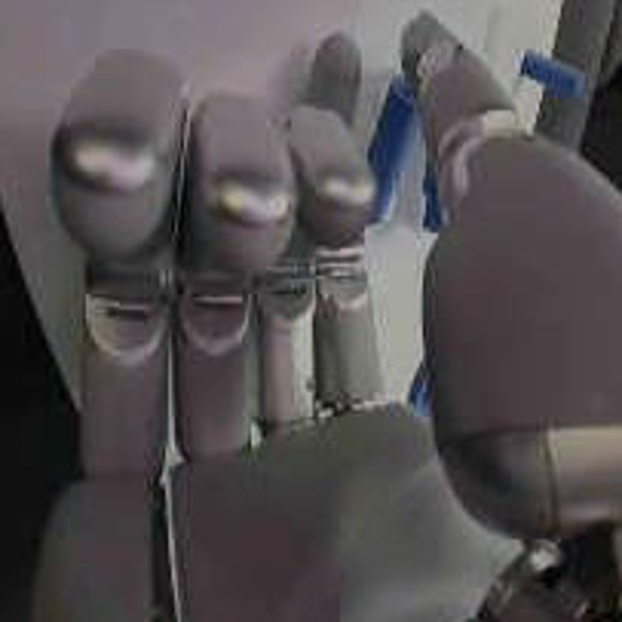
Question: What depth would a depth sensor at the camera report for the spot at column 369, row 130 in cm? Format: JSON
Answer: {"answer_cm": 15.3}

Question: What depth would a depth sensor at the camera report for the spot at column 344, row 7 in cm? Format: JSON
Answer: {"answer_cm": 11.6}

Question: What depth would a depth sensor at the camera report for the spot at column 59, row 105 in cm? Format: JSON
Answer: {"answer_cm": 7.8}

Question: What depth would a depth sensor at the camera report for the spot at column 16, row 145 in cm? Format: JSON
Answer: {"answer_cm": 7.6}

